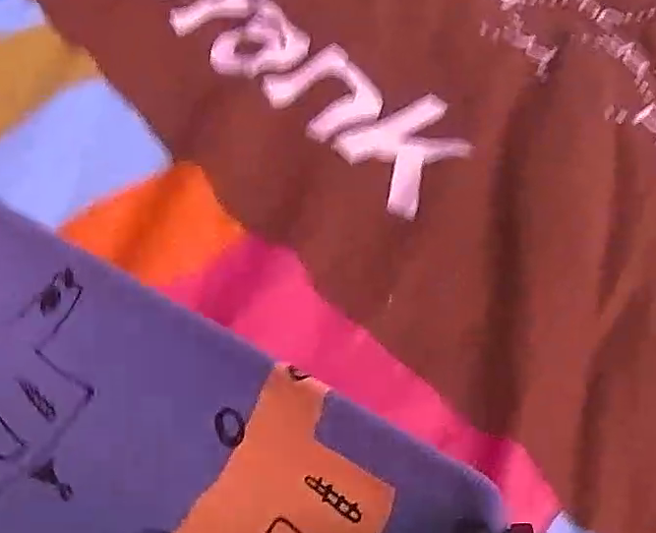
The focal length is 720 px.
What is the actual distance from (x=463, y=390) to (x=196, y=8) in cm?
25.8

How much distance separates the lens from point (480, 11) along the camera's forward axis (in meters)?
0.431

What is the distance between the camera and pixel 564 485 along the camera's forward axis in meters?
0.199

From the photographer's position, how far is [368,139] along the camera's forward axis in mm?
316

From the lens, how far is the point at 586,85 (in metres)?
0.384

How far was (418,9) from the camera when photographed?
411mm

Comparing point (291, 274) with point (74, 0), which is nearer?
point (291, 274)

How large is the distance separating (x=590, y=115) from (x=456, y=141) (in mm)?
87

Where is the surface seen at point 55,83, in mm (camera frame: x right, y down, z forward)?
(-127, -85, 313)

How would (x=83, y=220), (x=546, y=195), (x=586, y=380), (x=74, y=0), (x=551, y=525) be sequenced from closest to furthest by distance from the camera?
(x=551, y=525) < (x=586, y=380) < (x=83, y=220) < (x=546, y=195) < (x=74, y=0)

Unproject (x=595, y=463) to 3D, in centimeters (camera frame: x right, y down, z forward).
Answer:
(8.0, 5.9, 20.6)

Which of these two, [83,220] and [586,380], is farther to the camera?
[83,220]

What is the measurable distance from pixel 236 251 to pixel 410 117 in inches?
4.70

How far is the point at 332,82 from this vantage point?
1.123ft

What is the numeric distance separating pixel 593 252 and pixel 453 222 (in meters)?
0.057

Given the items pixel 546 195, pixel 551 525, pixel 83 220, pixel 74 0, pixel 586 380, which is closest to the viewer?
pixel 551 525

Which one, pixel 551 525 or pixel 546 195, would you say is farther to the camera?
pixel 546 195

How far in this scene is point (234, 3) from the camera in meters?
0.380

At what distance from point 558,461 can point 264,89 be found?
210 millimetres

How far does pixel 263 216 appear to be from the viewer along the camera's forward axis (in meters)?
0.272

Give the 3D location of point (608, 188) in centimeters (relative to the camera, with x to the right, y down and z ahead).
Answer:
(12.4, -3.7, 31.3)

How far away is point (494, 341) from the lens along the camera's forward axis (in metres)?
0.238

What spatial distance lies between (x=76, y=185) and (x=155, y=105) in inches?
2.30
